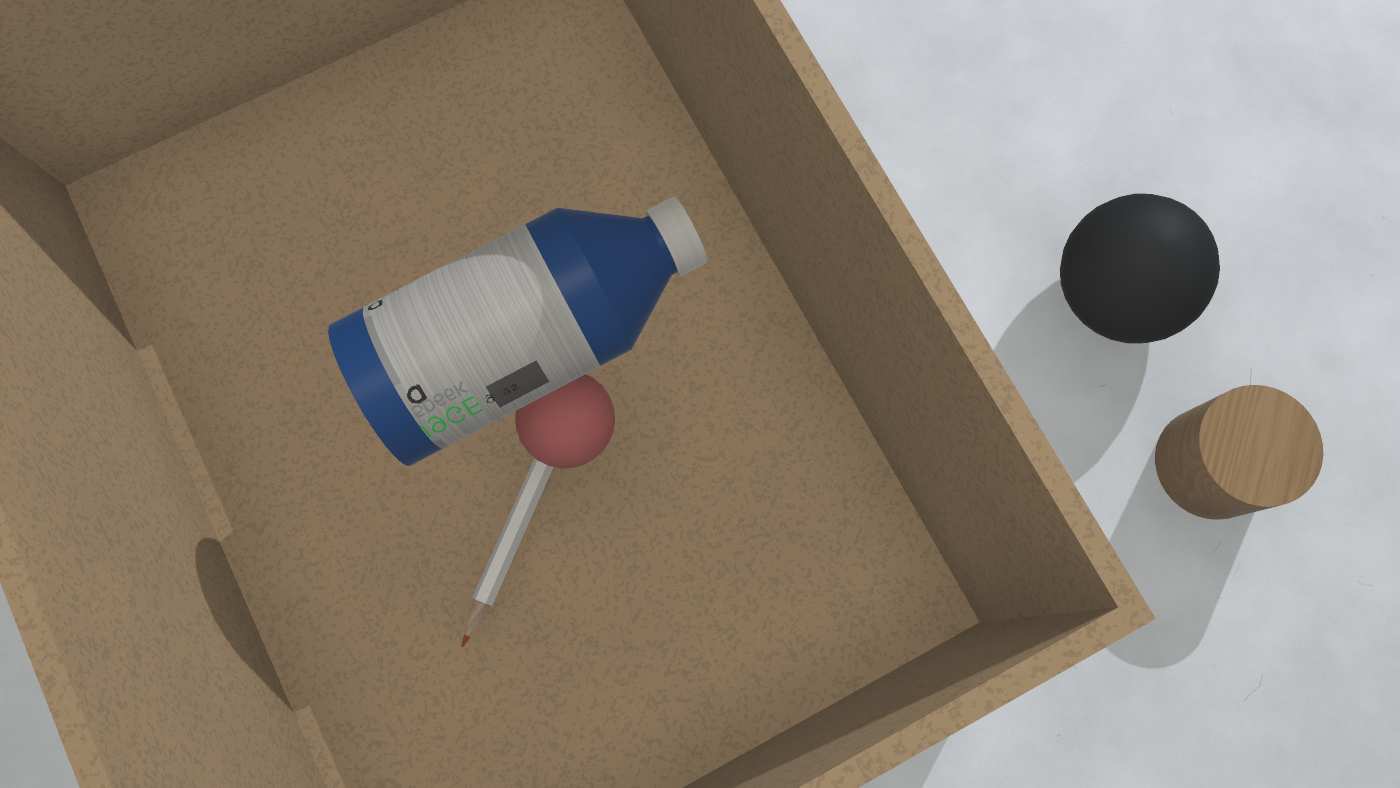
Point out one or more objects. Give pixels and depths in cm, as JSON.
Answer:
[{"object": "pencil", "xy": [507, 544], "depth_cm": 49.7}, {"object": "bottle", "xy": [508, 322], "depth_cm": 42.4}]

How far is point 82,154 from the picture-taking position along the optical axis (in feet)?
1.735

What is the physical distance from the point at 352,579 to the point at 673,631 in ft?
0.476

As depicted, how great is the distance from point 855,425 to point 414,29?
11.59 inches

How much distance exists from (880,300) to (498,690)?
0.239 meters

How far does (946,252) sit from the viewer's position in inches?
21.30

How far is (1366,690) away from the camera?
1.629ft

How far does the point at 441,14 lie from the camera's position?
565 millimetres

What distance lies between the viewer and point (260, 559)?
1.652ft

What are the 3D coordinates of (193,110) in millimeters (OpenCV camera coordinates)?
(-243, -136, 539)

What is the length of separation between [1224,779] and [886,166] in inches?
12.45

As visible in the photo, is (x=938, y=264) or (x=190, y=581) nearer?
(x=938, y=264)

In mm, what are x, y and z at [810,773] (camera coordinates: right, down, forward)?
(33, 114, 338)

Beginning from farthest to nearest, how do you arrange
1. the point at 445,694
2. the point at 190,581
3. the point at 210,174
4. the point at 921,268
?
the point at 210,174 → the point at 445,694 → the point at 190,581 → the point at 921,268

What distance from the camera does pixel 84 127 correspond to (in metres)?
0.513

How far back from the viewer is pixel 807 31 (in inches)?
22.33

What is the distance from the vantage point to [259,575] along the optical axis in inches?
19.76

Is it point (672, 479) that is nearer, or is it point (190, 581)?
point (190, 581)
